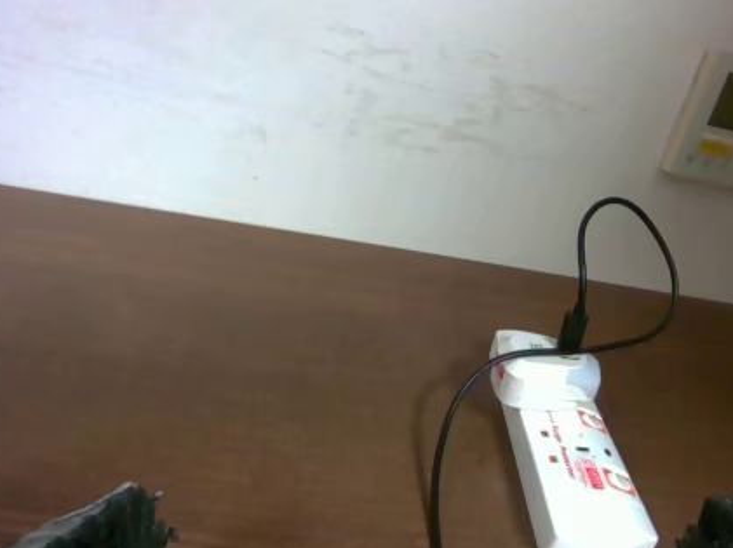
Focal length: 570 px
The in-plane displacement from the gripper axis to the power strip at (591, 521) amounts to 3 in to the right and 6 in down.
